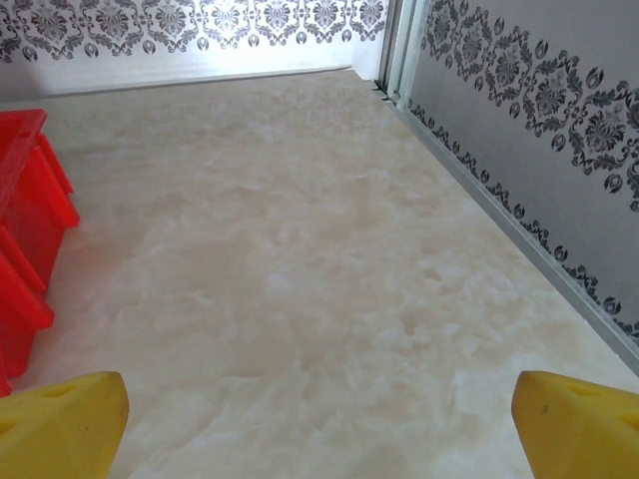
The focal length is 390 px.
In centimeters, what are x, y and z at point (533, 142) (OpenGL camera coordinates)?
(19.5, 9.2, -35.5)

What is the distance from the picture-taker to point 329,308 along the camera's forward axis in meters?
0.256

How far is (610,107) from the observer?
0.282 metres

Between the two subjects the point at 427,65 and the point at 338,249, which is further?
the point at 427,65

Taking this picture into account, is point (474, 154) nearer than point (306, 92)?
Yes

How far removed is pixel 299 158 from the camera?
0.375 meters

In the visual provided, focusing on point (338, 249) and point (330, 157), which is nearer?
point (338, 249)

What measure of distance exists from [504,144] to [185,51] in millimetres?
370

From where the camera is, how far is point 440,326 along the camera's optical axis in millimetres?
250

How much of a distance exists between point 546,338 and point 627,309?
10.3 centimetres

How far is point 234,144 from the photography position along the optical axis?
0.385 metres

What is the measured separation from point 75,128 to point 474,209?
39.3 cm

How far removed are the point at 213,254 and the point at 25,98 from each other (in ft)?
1.117

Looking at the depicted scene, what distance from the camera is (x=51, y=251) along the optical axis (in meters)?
0.263

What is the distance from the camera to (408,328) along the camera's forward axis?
0.248 meters

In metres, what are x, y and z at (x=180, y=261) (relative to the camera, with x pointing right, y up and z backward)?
(-0.099, -0.013, -0.278)

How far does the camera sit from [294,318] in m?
0.249

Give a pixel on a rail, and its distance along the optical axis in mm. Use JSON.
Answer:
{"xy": [499, 210], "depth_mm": 411}
